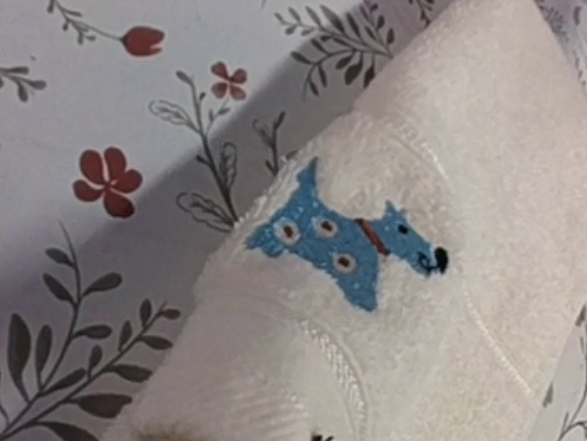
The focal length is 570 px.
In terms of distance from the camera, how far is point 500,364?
0.173 m

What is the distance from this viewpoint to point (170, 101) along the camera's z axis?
142 mm

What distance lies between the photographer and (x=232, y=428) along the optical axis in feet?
0.295

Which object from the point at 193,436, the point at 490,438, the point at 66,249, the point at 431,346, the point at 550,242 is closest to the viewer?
the point at 193,436

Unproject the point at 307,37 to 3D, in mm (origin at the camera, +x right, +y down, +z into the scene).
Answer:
(4, -57, 172)

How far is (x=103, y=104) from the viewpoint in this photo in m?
0.131

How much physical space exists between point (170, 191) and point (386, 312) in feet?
0.194

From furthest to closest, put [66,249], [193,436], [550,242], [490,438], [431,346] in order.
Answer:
[550,242]
[490,438]
[431,346]
[66,249]
[193,436]

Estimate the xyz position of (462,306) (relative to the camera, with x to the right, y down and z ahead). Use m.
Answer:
(0.050, 0.026, 0.164)

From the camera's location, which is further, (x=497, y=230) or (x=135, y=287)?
(x=497, y=230)

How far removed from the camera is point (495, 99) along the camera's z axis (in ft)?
0.607

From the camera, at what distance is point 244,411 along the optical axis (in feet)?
0.301

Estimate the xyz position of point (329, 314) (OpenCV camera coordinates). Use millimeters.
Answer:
(7, 19, 117)

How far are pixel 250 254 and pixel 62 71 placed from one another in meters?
0.063

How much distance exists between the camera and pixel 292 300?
114 mm

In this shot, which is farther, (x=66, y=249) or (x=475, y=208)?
(x=475, y=208)

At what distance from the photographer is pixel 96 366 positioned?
0.119 m

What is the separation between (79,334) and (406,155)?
9.3 centimetres

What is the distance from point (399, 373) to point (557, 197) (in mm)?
116

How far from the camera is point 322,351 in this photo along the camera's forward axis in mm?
111

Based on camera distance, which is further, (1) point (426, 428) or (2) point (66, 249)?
(1) point (426, 428)

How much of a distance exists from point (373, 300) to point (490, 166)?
0.079 metres
